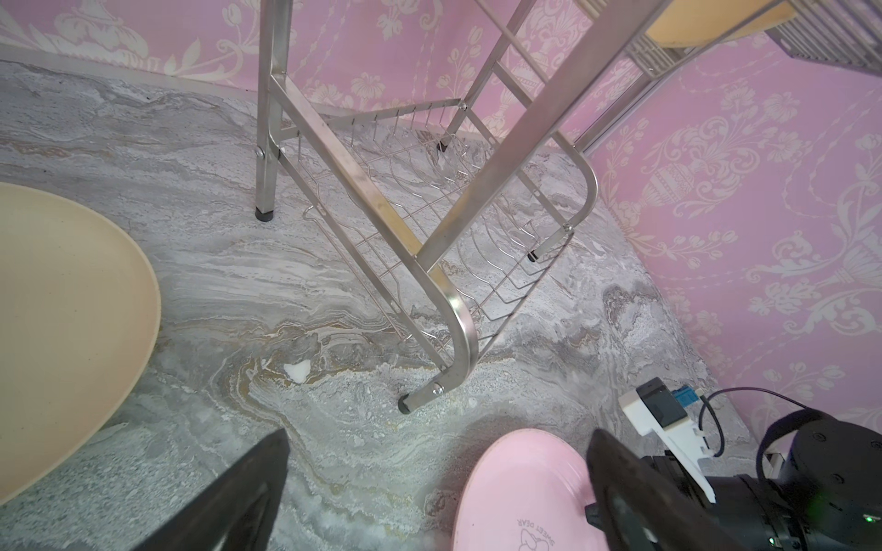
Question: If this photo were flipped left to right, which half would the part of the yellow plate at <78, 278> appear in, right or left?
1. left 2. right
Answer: 2

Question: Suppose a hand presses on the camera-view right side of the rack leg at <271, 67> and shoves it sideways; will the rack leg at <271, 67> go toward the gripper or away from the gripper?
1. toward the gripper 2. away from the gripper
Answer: 2

